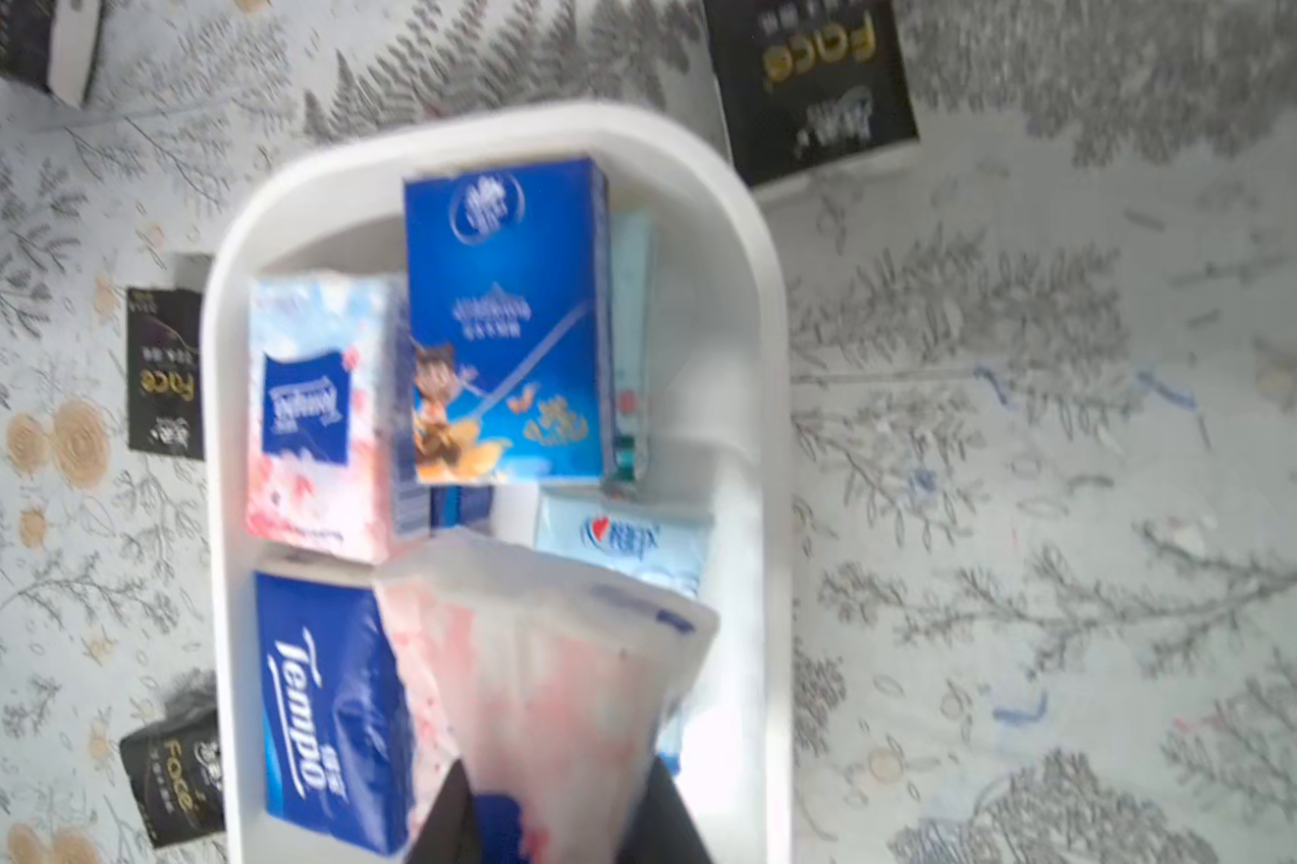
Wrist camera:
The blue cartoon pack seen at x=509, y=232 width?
5.1 cm
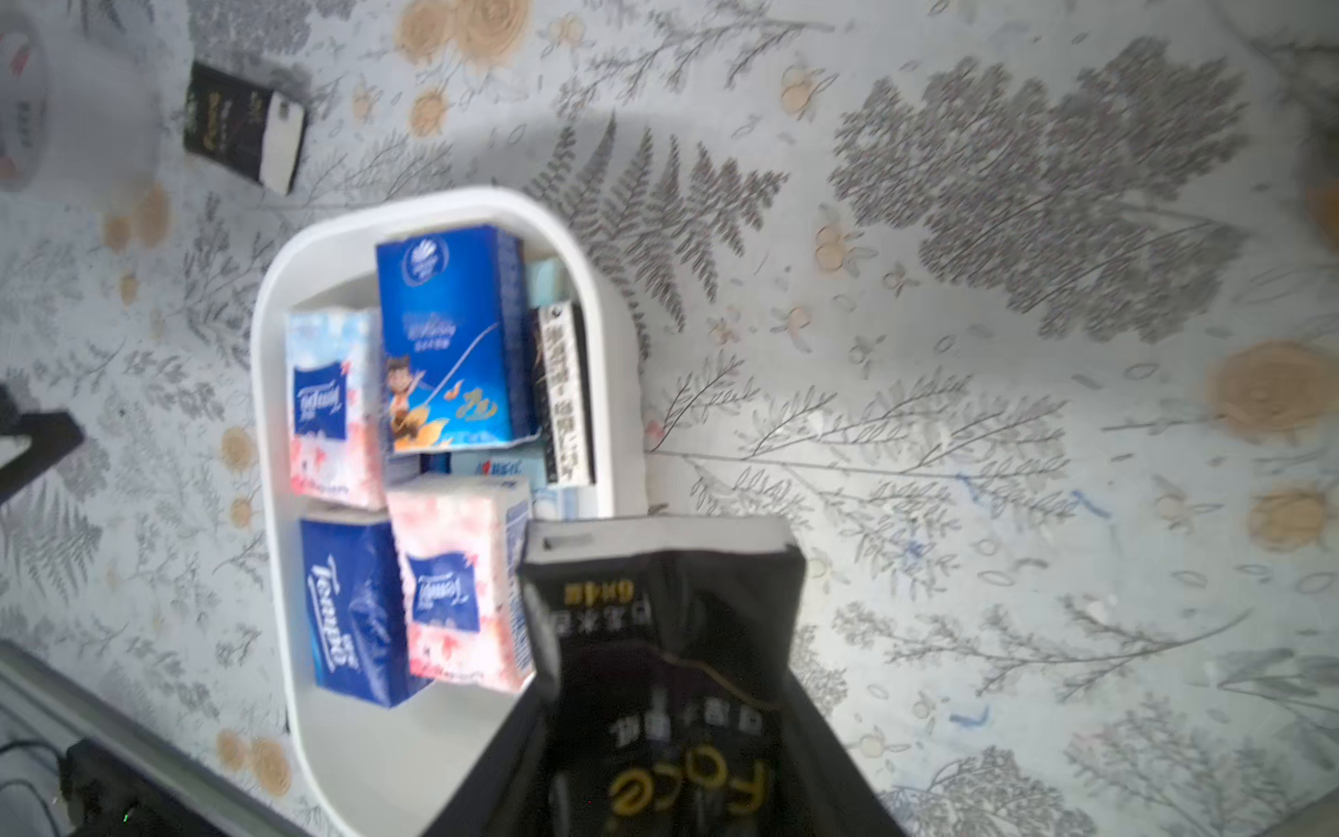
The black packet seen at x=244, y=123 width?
4.4 cm
